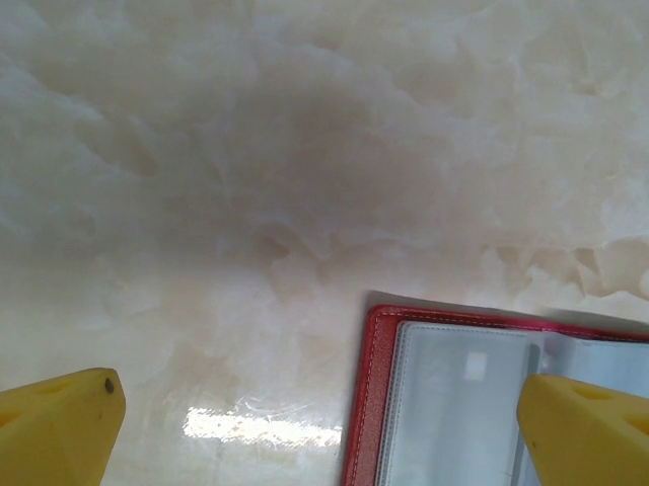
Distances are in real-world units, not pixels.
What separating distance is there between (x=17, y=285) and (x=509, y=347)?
0.185 m

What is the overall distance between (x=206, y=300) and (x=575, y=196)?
0.157 meters

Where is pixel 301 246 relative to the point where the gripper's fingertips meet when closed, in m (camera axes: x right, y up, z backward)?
(-0.007, 0.034, -0.058)

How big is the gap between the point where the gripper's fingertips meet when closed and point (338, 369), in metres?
0.065

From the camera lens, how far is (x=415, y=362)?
0.498 feet

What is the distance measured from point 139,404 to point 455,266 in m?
0.132

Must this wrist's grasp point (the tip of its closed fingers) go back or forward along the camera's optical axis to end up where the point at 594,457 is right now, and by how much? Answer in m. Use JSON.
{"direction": "back", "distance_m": 0.022}

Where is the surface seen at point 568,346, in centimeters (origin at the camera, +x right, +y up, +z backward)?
(10.2, -4.1, -16.1)

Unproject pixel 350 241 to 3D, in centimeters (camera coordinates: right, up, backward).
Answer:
(1.3, 0.2, -15.4)

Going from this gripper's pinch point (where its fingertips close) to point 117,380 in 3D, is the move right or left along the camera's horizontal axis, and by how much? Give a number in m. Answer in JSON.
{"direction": "left", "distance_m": 0.047}

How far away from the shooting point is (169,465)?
0.149 metres

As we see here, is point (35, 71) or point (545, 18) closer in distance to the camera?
point (35, 71)

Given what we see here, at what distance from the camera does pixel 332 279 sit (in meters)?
0.154

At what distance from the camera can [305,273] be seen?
152mm

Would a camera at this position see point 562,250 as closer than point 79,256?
No

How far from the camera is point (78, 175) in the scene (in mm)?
138

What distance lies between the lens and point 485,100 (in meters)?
0.158

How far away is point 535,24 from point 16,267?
8.54 inches

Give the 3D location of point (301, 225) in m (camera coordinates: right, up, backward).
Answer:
(-0.006, 0.008, -0.151)

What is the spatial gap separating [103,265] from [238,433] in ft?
0.264

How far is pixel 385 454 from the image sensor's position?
0.159 meters

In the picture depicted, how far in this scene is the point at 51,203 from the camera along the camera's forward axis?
138 mm

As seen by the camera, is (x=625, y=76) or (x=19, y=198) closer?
(x=19, y=198)

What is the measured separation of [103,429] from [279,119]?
4.37 inches

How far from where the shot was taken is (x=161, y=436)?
14.8 centimetres
